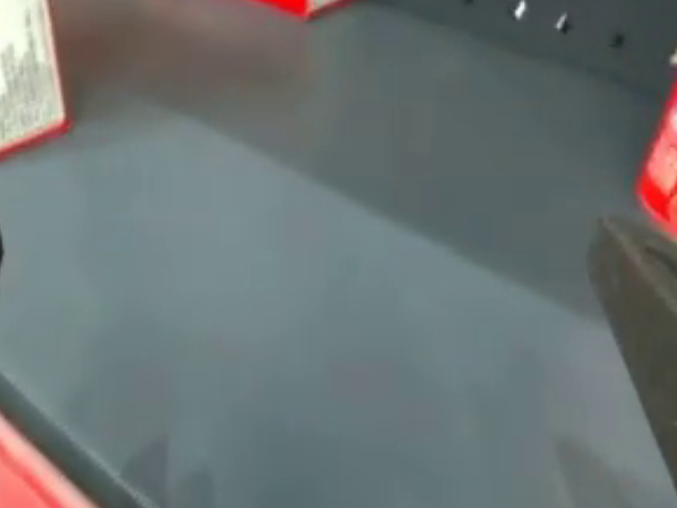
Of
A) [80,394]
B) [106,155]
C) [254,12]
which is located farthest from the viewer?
[254,12]

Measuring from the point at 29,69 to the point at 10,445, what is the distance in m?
0.15

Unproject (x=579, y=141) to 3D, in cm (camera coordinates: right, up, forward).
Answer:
(9.9, 4.7, 33.5)

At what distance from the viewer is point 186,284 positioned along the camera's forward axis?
25.1cm

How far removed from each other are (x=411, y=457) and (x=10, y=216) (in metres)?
0.17

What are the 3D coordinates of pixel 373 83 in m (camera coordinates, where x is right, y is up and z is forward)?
(0.015, 0.079, 0.359)

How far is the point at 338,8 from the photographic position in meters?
0.42

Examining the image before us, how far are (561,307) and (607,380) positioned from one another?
1.17 inches

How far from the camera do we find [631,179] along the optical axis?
0.32 meters

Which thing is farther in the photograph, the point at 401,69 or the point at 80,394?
the point at 401,69

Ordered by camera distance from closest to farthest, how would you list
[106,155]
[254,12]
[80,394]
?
[80,394] < [106,155] < [254,12]

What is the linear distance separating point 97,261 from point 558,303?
0.510 ft

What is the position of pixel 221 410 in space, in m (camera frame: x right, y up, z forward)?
(-0.034, -0.044, 0.215)

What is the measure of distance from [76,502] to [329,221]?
0.14 meters

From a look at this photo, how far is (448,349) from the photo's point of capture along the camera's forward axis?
243 mm

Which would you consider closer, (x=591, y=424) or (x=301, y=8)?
(x=591, y=424)

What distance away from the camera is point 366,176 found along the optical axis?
1.001 ft

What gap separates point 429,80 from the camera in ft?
1.20

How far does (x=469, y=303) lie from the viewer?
0.848 feet

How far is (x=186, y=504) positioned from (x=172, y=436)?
2.2cm

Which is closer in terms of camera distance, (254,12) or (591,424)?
(591,424)

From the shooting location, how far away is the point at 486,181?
1.012 feet

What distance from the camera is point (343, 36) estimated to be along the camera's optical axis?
395 mm
